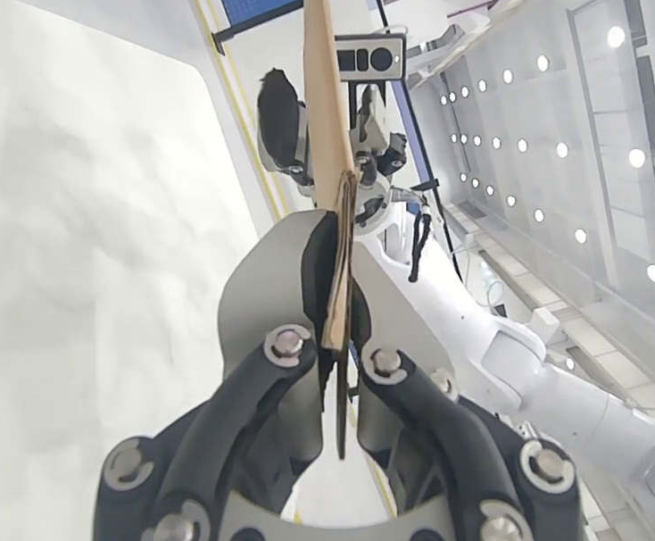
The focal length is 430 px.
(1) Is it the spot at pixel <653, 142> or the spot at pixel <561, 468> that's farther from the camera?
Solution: Probably the spot at pixel <653, 142>.
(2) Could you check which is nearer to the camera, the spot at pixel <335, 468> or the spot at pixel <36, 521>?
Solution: The spot at pixel <36, 521> is in front.
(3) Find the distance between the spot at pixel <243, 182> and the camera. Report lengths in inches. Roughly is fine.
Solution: 105 in or so.
